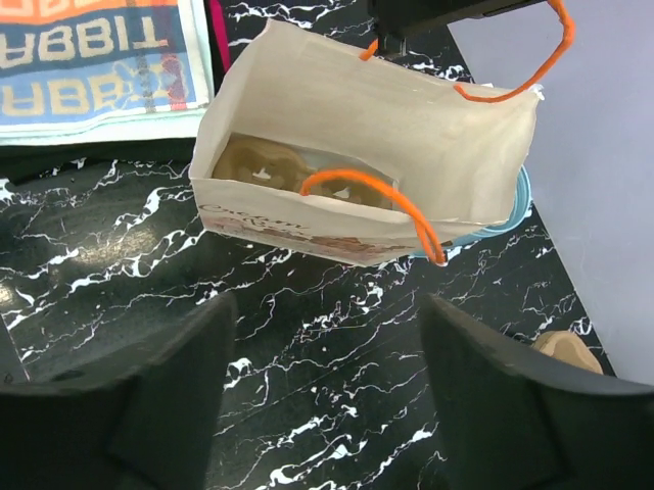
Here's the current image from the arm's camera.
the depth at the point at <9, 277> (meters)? I'd say 0.406m.
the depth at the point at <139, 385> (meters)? I'd say 0.076m.
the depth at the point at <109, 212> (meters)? I'd say 0.446m.
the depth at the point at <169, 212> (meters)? I'd say 0.466m.
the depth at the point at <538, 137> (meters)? I'd say 0.589m.
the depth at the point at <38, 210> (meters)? I'd say 0.425m.
